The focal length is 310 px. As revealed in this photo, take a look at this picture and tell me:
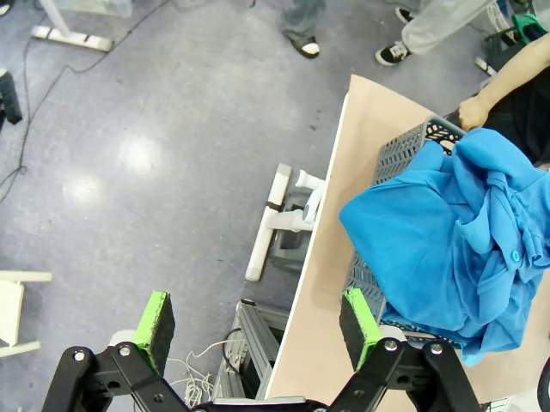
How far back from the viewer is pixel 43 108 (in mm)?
1104

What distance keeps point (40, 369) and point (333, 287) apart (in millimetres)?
1508

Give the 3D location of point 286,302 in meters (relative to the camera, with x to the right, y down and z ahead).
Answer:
(0.046, 0.419, 1.329)

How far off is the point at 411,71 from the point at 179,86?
4.068ft

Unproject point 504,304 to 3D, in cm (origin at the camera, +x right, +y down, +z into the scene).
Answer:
(23.2, 9.9, 24.7)

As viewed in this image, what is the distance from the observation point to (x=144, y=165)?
1210 mm

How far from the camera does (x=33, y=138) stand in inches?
42.99

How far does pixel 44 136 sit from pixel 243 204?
97.8cm

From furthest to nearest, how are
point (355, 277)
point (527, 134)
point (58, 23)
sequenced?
point (58, 23)
point (527, 134)
point (355, 277)

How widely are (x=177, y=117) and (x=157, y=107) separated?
100 millimetres

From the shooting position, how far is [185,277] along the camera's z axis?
4.048 ft

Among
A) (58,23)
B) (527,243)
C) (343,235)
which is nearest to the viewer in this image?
(527,243)

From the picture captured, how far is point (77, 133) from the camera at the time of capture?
45.05 inches

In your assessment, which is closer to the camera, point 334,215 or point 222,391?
point 334,215

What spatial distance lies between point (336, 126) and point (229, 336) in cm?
104.3

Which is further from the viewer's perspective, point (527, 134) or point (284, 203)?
point (284, 203)

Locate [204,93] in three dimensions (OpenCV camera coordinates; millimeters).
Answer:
(-310, -493, 1273)

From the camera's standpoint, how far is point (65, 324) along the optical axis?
1096mm

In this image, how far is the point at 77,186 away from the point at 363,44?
1563 millimetres

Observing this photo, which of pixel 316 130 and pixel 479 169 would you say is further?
pixel 316 130

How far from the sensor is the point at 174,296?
1219 millimetres

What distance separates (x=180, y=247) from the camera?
123.4 cm

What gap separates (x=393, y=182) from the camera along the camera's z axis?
331mm
